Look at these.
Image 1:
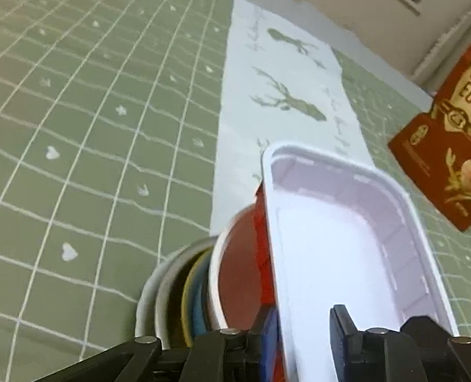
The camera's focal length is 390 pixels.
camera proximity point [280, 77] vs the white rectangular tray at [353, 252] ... the white rectangular tray at [353, 252]
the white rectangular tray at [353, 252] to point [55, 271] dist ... 22 centimeters
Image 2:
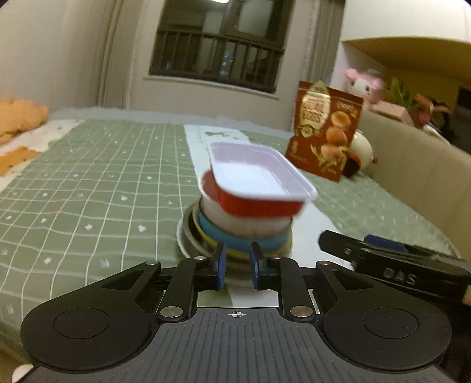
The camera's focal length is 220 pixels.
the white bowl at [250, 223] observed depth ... 25 centimeters
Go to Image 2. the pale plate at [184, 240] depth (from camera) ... 31 centimeters
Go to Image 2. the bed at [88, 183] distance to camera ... 43 centimeters
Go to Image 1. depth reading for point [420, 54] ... 205 centimeters
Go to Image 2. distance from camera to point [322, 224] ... 49 centimeters
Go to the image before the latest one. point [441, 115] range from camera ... 69 centimeters
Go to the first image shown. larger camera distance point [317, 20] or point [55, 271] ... point [317, 20]
